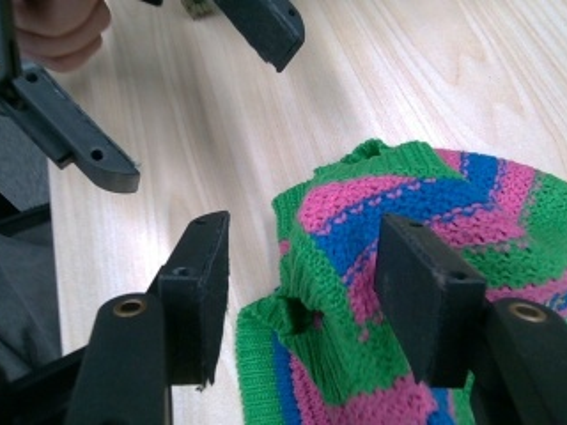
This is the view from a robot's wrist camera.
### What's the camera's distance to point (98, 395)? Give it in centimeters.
Approx. 4.8 cm

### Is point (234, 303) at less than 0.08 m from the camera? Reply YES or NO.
NO

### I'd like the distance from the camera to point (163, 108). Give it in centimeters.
Approx. 23.0 cm

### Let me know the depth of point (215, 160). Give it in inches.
Approx. 8.4 in

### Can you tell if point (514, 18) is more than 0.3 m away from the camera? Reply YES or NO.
NO

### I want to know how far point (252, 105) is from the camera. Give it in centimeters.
Approx. 22.6 cm

